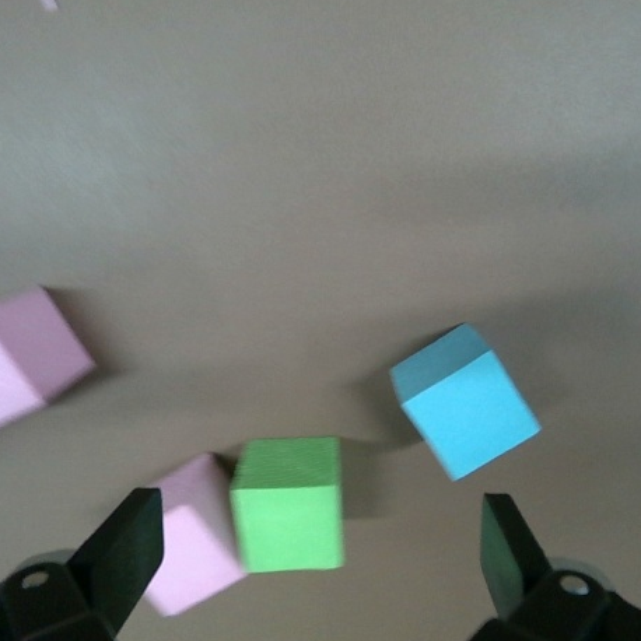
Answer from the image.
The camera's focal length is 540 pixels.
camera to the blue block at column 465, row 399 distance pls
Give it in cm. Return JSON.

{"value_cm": 31.2}

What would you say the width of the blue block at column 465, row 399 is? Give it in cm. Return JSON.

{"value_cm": 6.1}

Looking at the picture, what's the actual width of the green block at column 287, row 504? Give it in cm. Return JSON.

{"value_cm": 6.6}

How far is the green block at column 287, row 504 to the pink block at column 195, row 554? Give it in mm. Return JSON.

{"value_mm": 67}

